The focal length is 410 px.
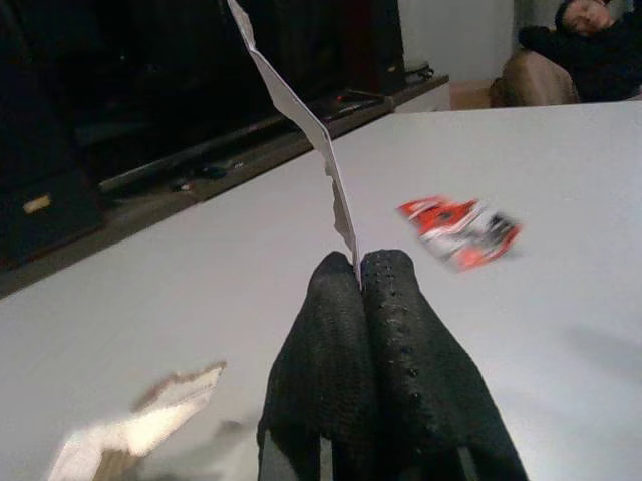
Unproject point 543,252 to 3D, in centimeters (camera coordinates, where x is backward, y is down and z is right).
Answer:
(-34.3, 0.9, 18.3)

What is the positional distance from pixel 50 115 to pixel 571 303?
3.213 ft

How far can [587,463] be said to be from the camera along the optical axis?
0.188m

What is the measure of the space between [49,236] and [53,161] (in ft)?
0.534

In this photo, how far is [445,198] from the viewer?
18.81 inches

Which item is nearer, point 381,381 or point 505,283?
point 381,381

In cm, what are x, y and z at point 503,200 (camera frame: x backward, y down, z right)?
(-44.1, -4.4, 19.2)

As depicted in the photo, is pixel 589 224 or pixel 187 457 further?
pixel 589 224

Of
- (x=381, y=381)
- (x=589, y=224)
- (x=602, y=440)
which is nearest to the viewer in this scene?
(x=381, y=381)

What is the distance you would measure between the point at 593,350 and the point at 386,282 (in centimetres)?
22.9

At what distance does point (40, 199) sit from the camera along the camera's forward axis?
863 mm

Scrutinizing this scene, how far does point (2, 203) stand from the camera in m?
0.822

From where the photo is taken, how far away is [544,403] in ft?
0.722

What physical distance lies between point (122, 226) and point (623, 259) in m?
0.970

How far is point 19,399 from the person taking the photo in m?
0.323

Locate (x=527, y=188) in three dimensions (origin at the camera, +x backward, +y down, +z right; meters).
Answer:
(-0.455, -0.059, 0.225)

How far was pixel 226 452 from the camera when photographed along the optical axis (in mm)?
236

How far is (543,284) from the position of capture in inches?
12.11

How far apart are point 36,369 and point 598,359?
429 millimetres

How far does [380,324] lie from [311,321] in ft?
0.038

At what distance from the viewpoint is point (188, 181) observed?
46.17 inches

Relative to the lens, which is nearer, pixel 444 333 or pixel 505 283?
pixel 444 333

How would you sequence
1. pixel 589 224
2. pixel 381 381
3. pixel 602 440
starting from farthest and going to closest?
pixel 589 224
pixel 602 440
pixel 381 381
